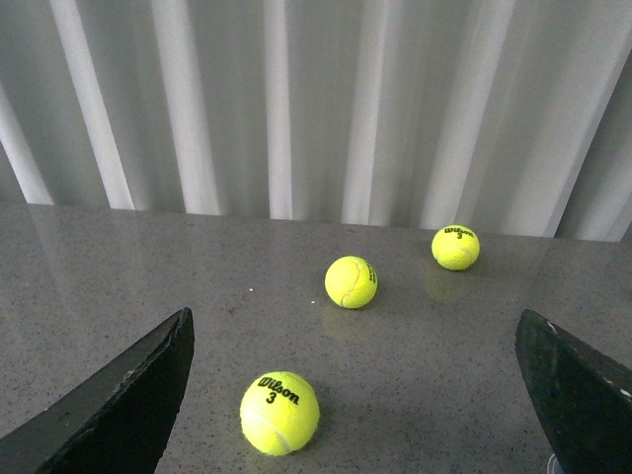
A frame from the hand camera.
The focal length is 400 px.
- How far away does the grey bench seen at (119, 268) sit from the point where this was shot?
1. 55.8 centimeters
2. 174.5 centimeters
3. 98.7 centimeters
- 1.
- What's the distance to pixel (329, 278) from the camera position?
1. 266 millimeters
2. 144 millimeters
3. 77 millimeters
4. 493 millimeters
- 4.
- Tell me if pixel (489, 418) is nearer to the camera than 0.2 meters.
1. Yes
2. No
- 2.
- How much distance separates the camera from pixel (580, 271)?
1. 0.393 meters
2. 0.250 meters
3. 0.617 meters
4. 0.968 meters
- 3.
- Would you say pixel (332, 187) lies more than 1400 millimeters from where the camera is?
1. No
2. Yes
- 1.
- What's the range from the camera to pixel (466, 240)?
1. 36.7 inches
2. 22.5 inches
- 2.
